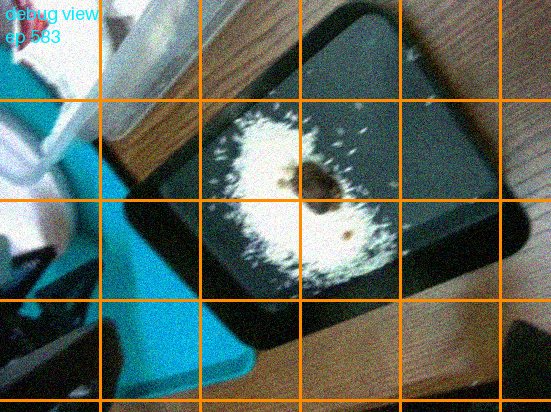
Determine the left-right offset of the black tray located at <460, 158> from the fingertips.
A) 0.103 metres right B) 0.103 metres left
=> A) 0.103 metres right
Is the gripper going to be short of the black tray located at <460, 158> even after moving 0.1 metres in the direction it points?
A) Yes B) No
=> A) Yes
